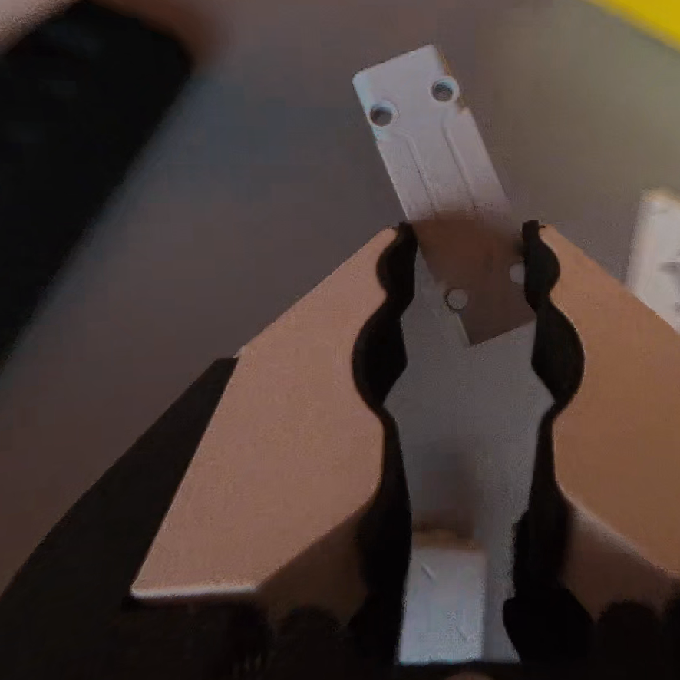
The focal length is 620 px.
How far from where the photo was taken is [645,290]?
241 millimetres

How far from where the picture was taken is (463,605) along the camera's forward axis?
0.642 feet

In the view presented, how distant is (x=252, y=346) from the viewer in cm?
10.2

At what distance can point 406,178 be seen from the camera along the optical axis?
0.476ft

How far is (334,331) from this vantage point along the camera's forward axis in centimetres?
10.2

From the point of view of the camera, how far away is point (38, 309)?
244mm

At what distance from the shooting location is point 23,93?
23.8cm

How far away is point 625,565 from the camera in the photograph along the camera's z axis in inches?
2.49

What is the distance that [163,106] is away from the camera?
254 mm
